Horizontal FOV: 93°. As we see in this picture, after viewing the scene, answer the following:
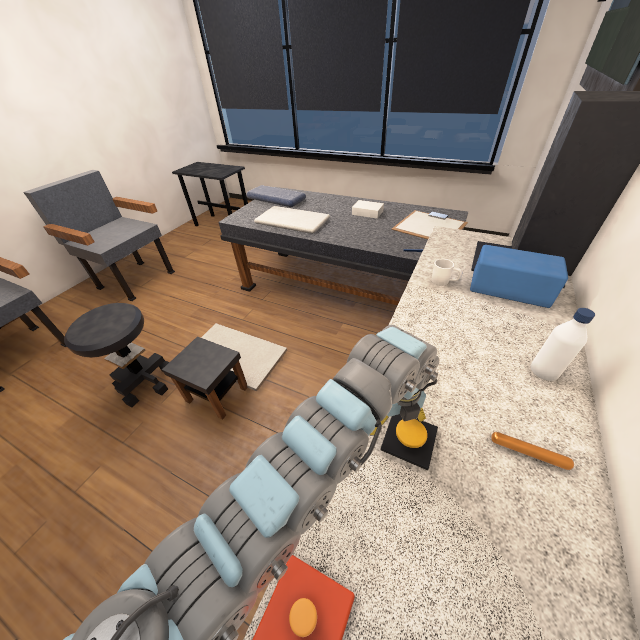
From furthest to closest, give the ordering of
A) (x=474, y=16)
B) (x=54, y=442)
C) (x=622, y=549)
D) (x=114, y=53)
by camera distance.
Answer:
(x=114, y=53) > (x=474, y=16) > (x=54, y=442) > (x=622, y=549)

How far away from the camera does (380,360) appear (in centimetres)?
41.9

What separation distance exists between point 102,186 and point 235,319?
170.3 centimetres

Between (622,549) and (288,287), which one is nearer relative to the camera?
(622,549)

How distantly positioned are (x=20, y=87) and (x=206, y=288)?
1.936 meters

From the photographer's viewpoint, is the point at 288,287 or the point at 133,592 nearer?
the point at 133,592

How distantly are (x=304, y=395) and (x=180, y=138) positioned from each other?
340.2 centimetres

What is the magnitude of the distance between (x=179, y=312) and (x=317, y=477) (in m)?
2.503

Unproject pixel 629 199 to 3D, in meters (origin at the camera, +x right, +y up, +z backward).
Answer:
(0.917, 0.357, -0.897)

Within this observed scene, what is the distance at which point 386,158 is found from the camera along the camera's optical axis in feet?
9.834

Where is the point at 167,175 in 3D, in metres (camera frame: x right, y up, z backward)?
(-1.755, 1.663, -3.484)

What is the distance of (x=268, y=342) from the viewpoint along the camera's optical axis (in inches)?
86.36

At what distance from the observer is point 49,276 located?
107.15 inches

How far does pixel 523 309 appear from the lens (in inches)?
40.98

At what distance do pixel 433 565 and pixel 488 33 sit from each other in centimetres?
328.8

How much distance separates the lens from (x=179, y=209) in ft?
12.291

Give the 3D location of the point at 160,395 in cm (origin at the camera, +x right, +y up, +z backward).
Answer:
(-102.0, -48.3, -193.5)

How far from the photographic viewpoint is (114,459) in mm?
1642

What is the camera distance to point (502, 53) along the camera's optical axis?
2303mm

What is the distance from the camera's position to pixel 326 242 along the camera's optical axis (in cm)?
197.5

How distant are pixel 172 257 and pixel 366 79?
2569mm

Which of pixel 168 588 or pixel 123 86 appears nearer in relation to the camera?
pixel 168 588

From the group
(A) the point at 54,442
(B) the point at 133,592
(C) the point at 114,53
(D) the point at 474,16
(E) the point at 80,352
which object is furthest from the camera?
(C) the point at 114,53
